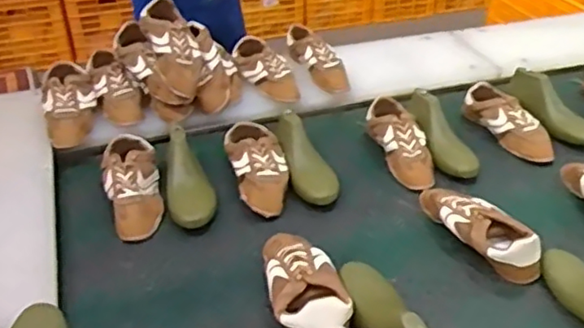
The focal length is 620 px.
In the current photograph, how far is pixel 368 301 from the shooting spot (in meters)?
0.876

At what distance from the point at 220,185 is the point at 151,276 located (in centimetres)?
22.2

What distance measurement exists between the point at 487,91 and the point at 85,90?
0.838 meters

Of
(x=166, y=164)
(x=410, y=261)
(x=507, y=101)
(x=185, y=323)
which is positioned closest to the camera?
(x=185, y=323)

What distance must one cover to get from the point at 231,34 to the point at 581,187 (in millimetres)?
1050

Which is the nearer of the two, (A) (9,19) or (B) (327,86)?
(B) (327,86)

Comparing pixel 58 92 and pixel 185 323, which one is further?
pixel 58 92

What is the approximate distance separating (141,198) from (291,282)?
33.1 centimetres

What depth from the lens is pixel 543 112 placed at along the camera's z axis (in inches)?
52.62

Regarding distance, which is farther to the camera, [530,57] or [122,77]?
[530,57]

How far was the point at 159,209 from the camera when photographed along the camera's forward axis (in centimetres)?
107.7

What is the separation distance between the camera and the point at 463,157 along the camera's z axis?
1.195 metres

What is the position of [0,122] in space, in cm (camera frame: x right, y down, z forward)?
(-55.9, -8.0, 121.0)

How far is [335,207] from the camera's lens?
1.137 metres

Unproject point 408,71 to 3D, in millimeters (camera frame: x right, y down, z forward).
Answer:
(280, -221, 1490)

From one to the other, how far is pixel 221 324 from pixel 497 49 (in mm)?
1069

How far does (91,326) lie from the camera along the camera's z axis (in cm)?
89.3

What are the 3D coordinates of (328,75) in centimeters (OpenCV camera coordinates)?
(8.2, -19.7, 139.0)

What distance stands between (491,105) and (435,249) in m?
0.435

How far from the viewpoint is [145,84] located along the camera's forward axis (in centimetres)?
126.5

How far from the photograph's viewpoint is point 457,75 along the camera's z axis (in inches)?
60.37

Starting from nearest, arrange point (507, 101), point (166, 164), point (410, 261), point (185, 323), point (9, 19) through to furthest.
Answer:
point (185, 323)
point (410, 261)
point (166, 164)
point (507, 101)
point (9, 19)

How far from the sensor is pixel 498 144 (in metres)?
1.316
